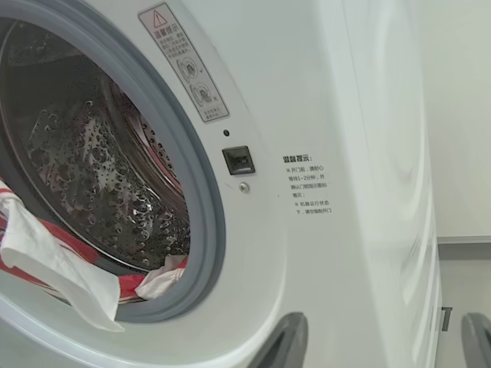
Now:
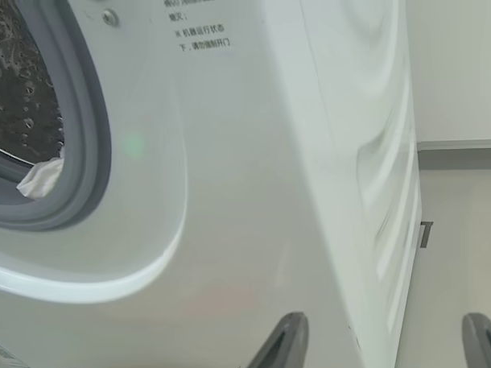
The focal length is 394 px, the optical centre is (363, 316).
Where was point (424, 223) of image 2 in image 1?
[444, 308]
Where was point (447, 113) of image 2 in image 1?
[462, 217]
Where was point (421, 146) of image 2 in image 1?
[440, 241]
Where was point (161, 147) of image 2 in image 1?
[263, 268]
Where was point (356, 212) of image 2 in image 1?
[401, 312]
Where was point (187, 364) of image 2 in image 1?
out of view
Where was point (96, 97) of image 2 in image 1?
[220, 234]
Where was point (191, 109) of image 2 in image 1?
[295, 247]
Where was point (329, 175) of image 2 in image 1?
[386, 288]
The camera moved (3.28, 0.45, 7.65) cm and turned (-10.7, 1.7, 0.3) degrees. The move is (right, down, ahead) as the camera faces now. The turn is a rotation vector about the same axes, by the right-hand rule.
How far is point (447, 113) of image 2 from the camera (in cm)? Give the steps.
Match in image 1: (462, 217)
Lens distortion: small
Corrected for the turn = (462, 217) rotated by (10.7, -1.7, -0.3) degrees = (455, 134)
Shift in y = 134 − 113 = 21 px
Pixels from centre = 134 − 316 = -182 px
Depth = (focal length × move down − pixels from centre × move ahead) / shift = (394 × 0.45 − (-182) × 7.65) / 21 = (177.3 − (-1392.3)) / 21 = 1569.6 / 21 = 74.7 cm
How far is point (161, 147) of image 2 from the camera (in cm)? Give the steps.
Match in image 1: (263, 268)
Lens distortion: small
Corrected for the turn = (263, 268) rotated by (10.7, -1.7, -0.3) degrees = (245, 191)
Shift in x = 245 − 161 = 84 px
Pixels from centre = 245 − 363 = -118 px
Depth = (focal length × move right − pixels from centre × move ahead) / shift = (394 × 3.28 − (-118) × 7.65) / 84 = (1292.32 − (-902.7)) / 84 = 2195.02 / 84 = 26.1 cm
